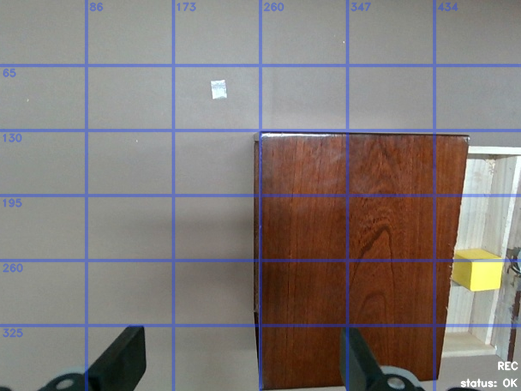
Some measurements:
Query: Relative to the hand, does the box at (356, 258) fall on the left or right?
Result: Looks like right.
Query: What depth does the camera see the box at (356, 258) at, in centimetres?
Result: About 42.2cm.
